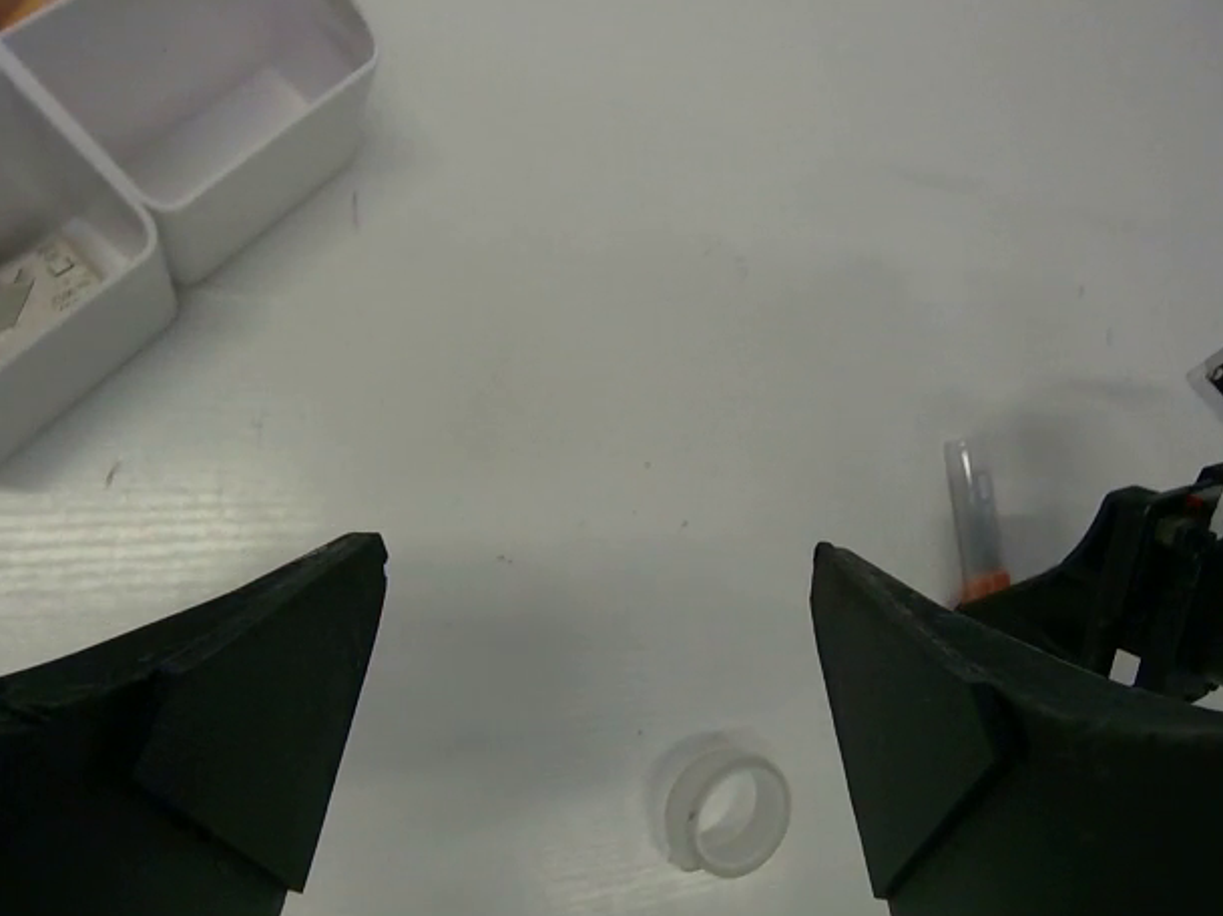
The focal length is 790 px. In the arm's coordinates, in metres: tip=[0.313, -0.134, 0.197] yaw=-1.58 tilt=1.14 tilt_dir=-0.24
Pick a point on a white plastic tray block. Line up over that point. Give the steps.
White plastic tray block: at (219, 89)
Where the gripper would land: (411, 596)
Offset right in the picture ≈ -0.085 m
Offset up in the picture ≈ 0.181 m
Picture right, in the arm's axes = (cos(yaw), sin(yaw)) = (cos(-1.58), sin(-1.58)) = (-0.009, -1.000)
Picture up, in the arm's axes = (-sin(yaw), cos(yaw)) = (1.000, -0.009)
Move = offset right × picture right + offset up × picture up = -0.085 × (-0.009, -1.000) + 0.181 × (1.000, -0.009) = (0.182, 0.083) m
Target = tip + move = (0.313, -0.134) + (0.182, 0.083) = (0.495, -0.051) m
Length of the move = √(0.182² + 0.083²) = 0.200 m
Lined up to begin with (within 0.02 m)? 0.200 ≥ 0.02, so no
